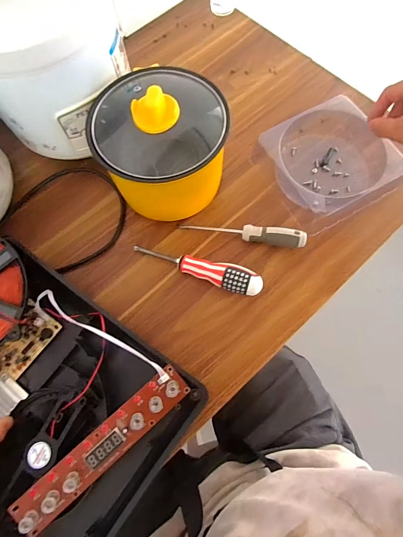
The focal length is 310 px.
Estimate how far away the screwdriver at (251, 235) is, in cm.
44.7
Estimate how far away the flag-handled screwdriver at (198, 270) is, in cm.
42.9
